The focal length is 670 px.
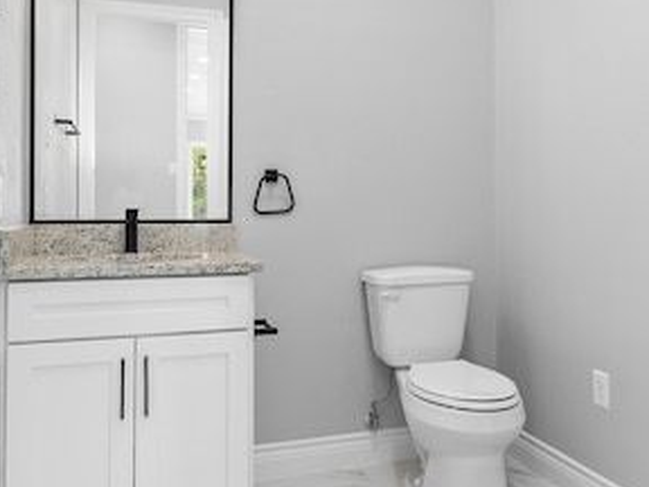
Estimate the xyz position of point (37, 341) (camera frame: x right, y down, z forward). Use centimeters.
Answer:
(-74, 25, 181)

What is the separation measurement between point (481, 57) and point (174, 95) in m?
1.23

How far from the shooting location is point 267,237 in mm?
2463

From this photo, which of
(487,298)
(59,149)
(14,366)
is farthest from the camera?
(487,298)

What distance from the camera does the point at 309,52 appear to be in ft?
8.11

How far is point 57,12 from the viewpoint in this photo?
224 cm

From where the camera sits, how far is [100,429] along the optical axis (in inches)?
73.0

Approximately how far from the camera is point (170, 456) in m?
1.91

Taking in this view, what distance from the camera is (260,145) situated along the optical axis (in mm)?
2439

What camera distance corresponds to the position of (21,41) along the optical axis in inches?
83.2

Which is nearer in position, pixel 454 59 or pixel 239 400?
pixel 239 400

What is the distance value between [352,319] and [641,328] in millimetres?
1041

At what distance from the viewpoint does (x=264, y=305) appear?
2481 millimetres

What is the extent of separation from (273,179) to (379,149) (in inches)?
17.3

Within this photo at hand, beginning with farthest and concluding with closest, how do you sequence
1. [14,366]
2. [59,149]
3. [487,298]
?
[487,298] → [59,149] → [14,366]

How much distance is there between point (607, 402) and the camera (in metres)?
2.10

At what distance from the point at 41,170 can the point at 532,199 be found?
5.66ft

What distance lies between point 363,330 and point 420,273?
0.34 metres

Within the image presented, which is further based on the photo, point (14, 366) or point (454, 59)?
point (454, 59)

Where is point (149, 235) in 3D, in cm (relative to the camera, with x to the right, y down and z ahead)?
(-59, -3, 233)

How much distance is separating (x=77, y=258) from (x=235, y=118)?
28.1 inches

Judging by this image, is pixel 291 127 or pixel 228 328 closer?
pixel 228 328

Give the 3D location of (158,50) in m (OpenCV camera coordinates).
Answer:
(-0.57, -0.67, 2.33)
